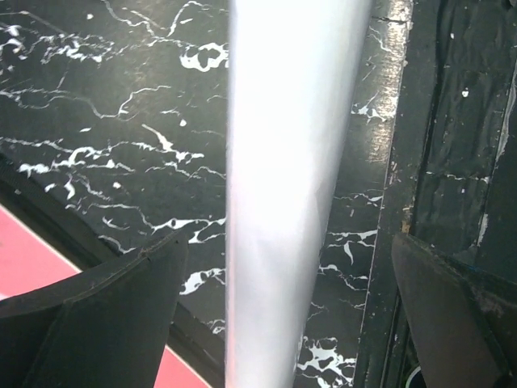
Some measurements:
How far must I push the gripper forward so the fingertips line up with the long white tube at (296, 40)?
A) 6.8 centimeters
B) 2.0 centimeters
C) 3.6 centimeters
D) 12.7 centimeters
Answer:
A
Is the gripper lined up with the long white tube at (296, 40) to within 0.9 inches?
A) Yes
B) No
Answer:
B
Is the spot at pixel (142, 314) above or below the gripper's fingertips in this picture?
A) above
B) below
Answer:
B
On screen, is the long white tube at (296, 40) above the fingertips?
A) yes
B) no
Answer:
A
